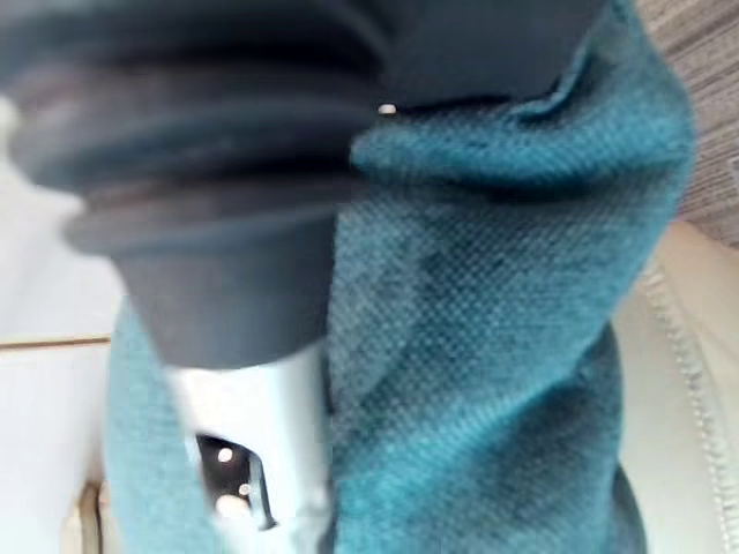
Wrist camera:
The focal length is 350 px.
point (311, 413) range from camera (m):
0.058
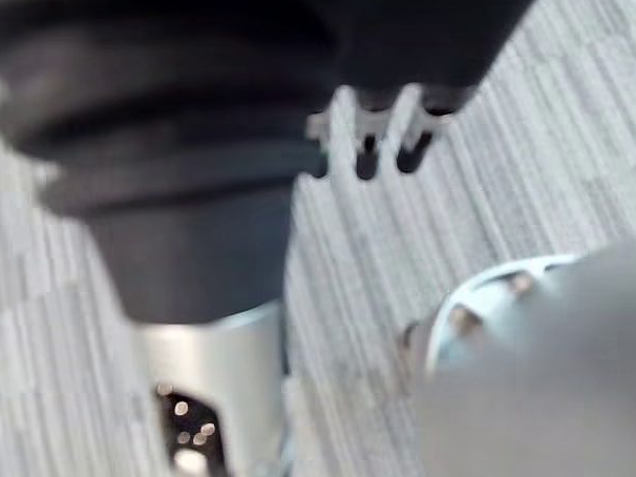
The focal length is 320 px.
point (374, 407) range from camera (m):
0.551
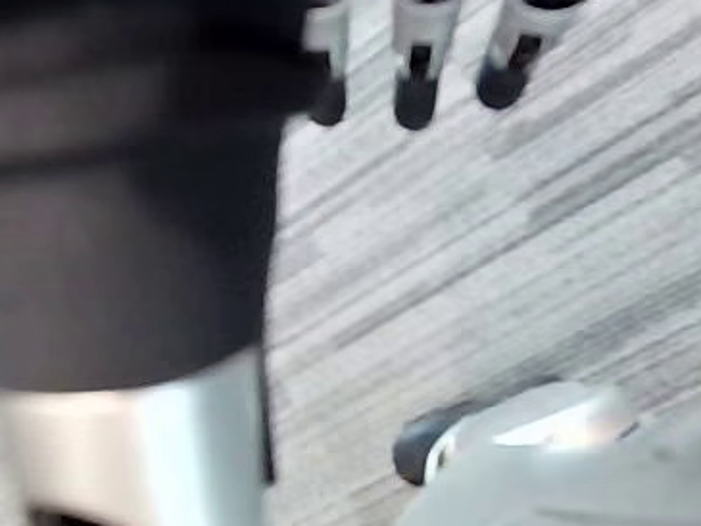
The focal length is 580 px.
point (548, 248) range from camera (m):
0.547
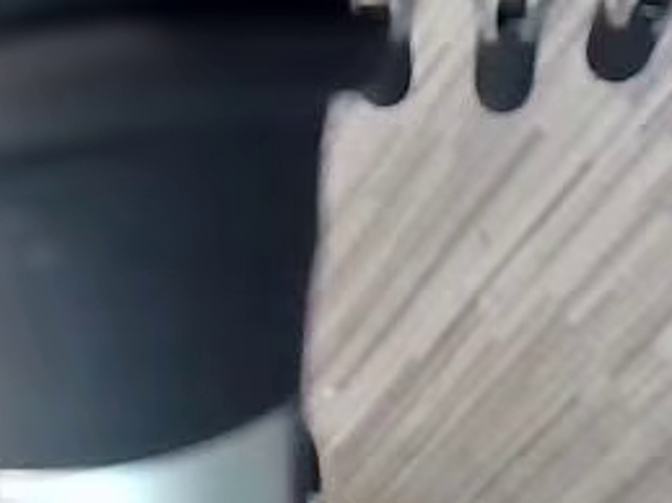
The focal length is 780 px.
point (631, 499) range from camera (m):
0.748
